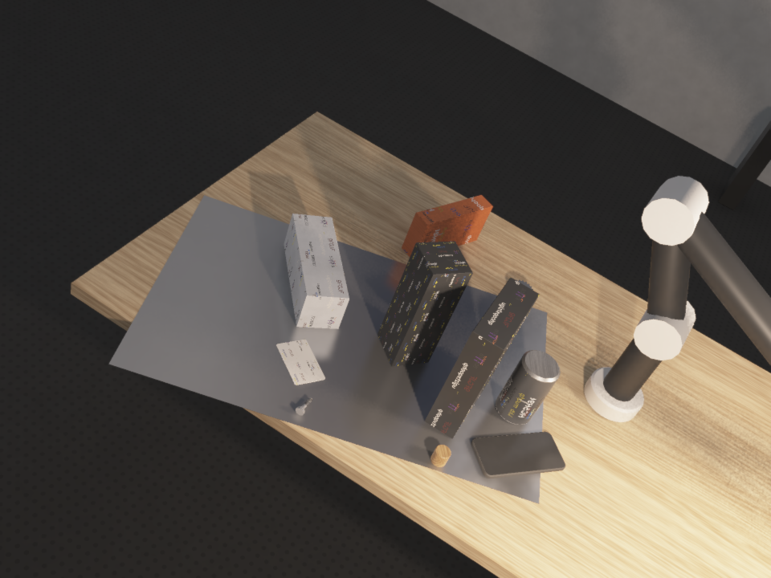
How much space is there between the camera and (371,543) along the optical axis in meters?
1.98

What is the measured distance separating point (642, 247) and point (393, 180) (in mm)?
1614

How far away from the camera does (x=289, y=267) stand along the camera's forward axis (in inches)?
60.08

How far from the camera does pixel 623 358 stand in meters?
1.46

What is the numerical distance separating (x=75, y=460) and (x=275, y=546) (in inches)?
18.94

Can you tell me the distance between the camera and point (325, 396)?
1.36 metres

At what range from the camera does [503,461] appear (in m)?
1.36

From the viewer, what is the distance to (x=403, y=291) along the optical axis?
4.565ft

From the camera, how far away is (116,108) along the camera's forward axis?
283.1cm

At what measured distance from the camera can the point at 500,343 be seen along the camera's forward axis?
123.6 cm

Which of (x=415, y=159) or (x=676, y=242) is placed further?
(x=415, y=159)

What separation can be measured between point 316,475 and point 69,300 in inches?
30.82

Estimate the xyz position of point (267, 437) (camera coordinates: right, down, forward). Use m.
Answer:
(-0.287, 0.361, 2.099)

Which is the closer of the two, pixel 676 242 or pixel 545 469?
pixel 676 242

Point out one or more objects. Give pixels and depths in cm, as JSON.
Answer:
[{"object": "can", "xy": [528, 387], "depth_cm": 137.1}, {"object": "box", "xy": [424, 302], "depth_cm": 134.5}]

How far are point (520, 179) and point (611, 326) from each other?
1.62 m

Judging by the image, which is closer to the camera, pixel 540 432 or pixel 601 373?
pixel 540 432

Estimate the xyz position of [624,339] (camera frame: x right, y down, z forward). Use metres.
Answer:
(0.461, 0.098, 1.672)
